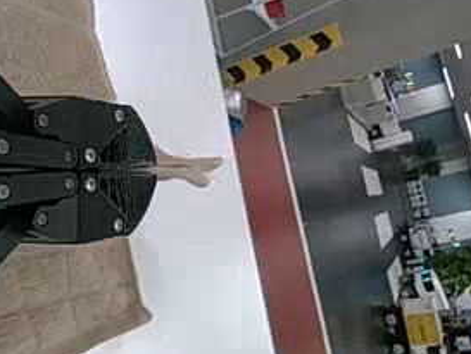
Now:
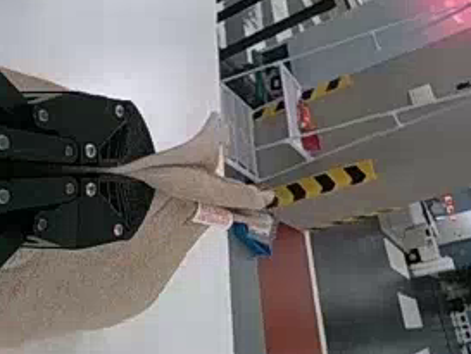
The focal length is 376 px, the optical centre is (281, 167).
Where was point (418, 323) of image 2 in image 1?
[379, 191]
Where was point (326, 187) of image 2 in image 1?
[293, 57]
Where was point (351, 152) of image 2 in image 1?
[316, 19]
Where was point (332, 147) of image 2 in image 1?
[297, 13]
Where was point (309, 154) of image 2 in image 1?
[274, 22]
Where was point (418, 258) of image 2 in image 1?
[379, 133]
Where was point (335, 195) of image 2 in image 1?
[301, 65]
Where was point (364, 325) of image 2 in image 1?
[332, 193]
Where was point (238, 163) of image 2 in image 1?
hidden
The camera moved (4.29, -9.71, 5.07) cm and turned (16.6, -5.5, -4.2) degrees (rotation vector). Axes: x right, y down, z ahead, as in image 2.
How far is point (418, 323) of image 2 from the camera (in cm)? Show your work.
In image 1: (379, 191)
Lens distortion: small
With the camera's turn undone = (379, 191) rotated by (-16.6, 5.5, 4.2) degrees = (421, 318)
Disparity in y = 318 - 323 = -5 px, too small to triangulate
Depth by eye: about 696.5 cm
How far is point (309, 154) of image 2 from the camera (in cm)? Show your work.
In image 1: (274, 22)
Lens distortion: small
With the camera's turn undone = (274, 22) rotated by (-16.6, 5.5, 4.2) degrees = (316, 138)
Disparity in y = 138 - 154 = -16 px
Pixels from centre = 138 - 167 = -29 px
Depth = (focal length * move down - pixels from centre * move ahead) / disparity = (376 * (-9.71) - (-29) * 5.07) / (-16) = (-3650.96 - (-147.03)) / (-16) = -3503.93 / (-16) = 219.0 cm
